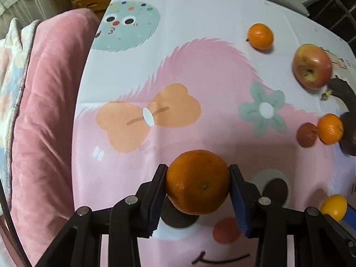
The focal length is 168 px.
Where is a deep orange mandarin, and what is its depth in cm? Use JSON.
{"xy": [197, 182], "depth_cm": 9.6}
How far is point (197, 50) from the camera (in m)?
0.198
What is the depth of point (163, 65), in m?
0.185
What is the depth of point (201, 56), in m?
0.196
